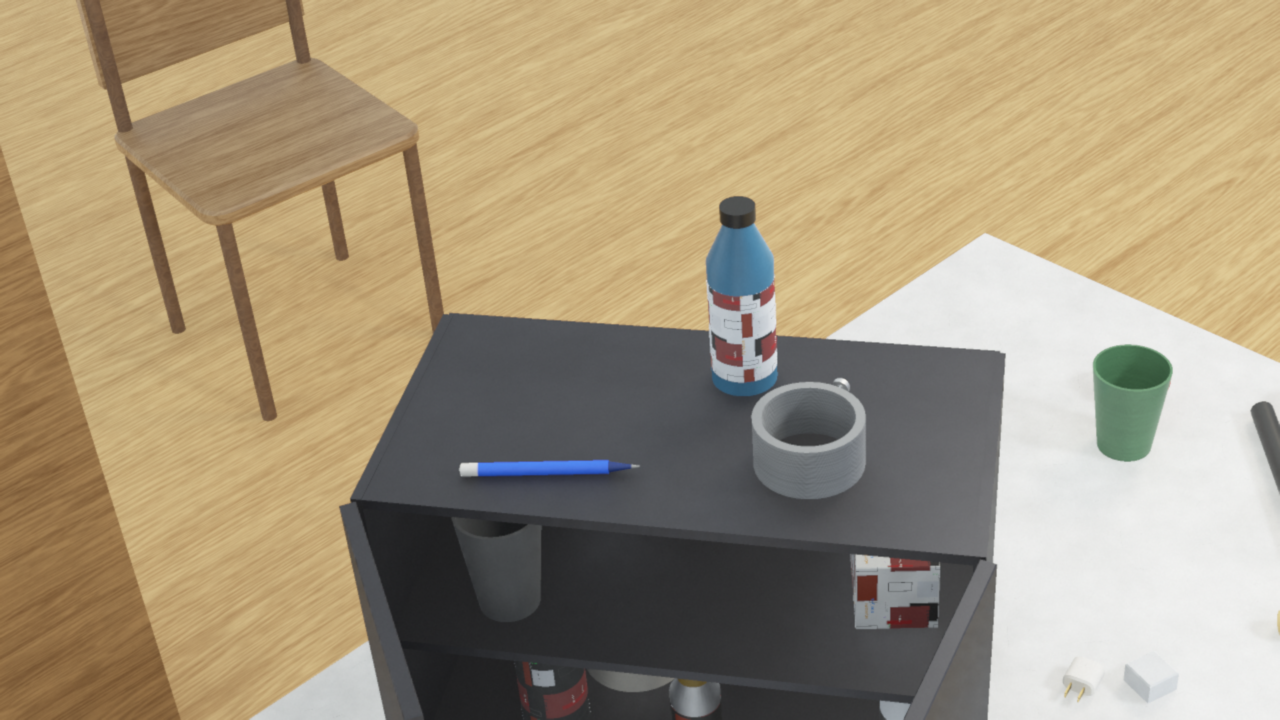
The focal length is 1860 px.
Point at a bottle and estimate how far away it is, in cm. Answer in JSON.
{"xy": [741, 303], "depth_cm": 153.7}
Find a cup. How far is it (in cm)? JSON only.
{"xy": [1129, 399], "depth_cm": 193.3}
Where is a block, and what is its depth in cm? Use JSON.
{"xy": [1151, 677], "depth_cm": 171.5}
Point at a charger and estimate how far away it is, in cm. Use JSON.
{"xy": [1083, 677], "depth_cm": 172.6}
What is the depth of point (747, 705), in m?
1.740
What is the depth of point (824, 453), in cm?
145.5
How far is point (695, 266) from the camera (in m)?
3.775
